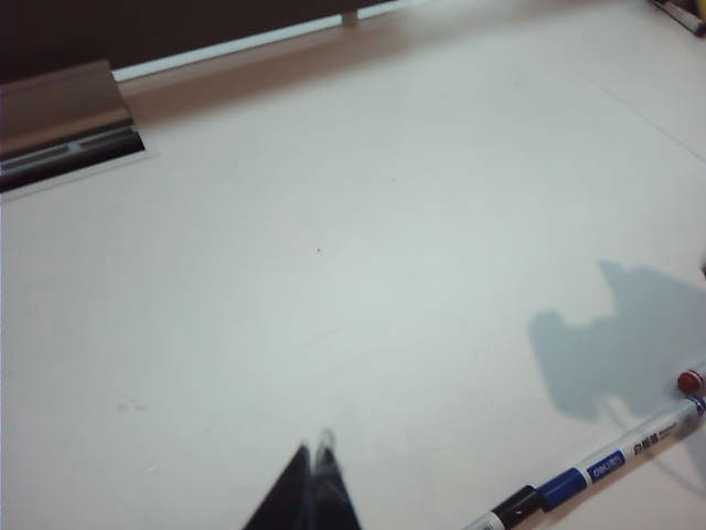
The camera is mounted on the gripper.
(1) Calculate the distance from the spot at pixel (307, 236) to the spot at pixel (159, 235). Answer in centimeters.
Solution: 14cm
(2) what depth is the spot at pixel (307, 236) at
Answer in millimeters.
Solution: 466mm
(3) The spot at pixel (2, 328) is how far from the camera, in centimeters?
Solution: 40cm
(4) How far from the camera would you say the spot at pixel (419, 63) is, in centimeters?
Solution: 65cm
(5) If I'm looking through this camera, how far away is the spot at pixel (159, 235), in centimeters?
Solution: 46cm
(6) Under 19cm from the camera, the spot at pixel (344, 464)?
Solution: nope
